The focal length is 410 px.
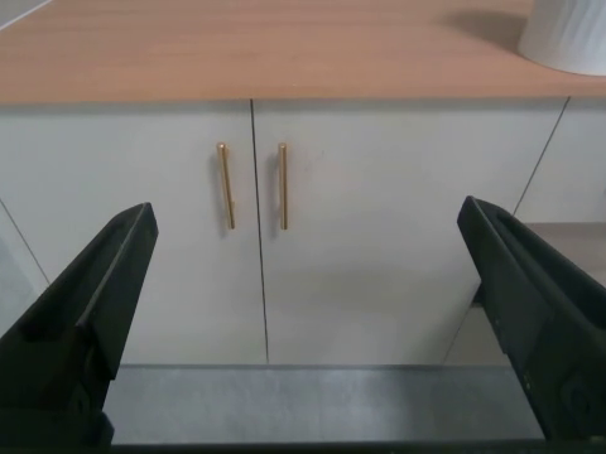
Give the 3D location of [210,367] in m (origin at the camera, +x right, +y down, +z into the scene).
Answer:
(-0.240, 0.364, 1.017)

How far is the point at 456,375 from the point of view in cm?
103.5

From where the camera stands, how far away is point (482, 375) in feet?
3.415

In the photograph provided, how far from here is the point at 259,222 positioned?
2.116ft

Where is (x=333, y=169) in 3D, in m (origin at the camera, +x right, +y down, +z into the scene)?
(0.043, -0.082, 0.583)

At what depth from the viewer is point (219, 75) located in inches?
20.21

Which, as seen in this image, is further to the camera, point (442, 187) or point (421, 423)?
point (421, 423)

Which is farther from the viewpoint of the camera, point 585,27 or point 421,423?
point 421,423

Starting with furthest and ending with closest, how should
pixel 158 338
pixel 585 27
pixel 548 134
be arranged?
pixel 158 338
pixel 548 134
pixel 585 27

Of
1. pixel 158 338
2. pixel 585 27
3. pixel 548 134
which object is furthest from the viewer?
pixel 158 338

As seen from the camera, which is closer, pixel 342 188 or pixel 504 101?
pixel 504 101

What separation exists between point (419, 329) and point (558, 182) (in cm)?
39.4

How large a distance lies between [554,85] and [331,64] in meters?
0.282

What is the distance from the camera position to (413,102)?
1.703ft

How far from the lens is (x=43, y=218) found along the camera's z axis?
0.618 metres

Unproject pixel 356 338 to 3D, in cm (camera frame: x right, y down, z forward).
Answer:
(11.4, 24.2, 87.0)

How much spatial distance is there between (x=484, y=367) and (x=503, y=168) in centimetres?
66.6

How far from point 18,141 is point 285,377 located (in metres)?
0.778

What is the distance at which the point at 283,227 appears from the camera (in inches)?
24.27

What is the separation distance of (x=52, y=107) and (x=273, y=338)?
59.6 cm

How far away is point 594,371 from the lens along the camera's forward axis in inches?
2.91

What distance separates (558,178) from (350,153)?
323 millimetres

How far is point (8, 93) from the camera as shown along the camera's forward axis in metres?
0.479
